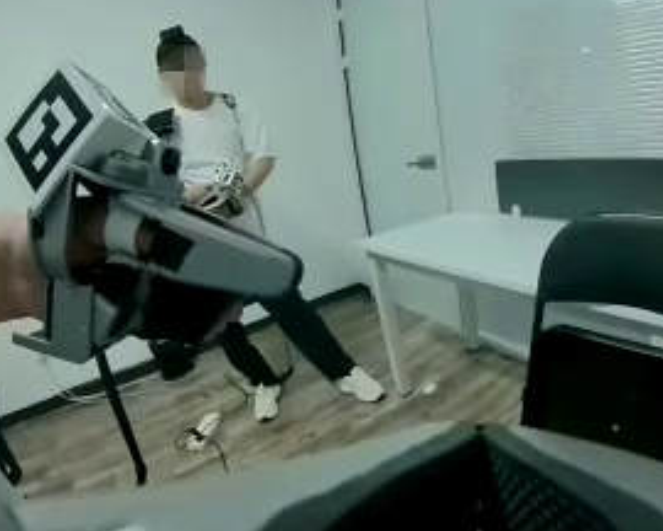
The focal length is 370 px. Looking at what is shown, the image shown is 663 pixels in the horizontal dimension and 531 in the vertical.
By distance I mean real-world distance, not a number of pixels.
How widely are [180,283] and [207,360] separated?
2559 mm

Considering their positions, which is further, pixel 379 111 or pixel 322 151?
pixel 322 151

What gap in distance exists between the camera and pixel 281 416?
1.812 meters

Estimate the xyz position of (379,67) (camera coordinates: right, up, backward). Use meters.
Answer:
(0.220, 1.179, -2.083)

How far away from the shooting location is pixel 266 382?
1938 millimetres

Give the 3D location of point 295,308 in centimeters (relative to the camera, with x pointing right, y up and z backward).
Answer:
(-16.6, -19.6, -178.8)

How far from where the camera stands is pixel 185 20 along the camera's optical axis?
2224 mm

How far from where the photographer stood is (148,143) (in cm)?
22.5

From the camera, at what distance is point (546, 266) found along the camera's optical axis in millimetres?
687

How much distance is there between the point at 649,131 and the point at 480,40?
0.857 meters

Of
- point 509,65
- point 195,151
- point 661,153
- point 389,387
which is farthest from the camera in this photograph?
point 389,387

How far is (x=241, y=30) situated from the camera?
2.360 m

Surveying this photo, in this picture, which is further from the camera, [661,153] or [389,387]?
[389,387]

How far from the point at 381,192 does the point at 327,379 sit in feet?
3.997

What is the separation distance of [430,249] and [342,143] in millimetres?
1709

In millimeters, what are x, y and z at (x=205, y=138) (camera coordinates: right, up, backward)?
(-537, 500, -1561)

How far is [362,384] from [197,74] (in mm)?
1539

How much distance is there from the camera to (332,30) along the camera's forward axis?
2.438 meters

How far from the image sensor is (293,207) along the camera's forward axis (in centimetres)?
269.7

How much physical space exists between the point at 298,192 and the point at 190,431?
5.297 ft

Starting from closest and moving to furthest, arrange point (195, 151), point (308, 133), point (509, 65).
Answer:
point (509, 65) < point (195, 151) < point (308, 133)

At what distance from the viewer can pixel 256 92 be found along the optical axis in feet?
8.116

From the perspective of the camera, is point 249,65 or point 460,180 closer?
point 460,180
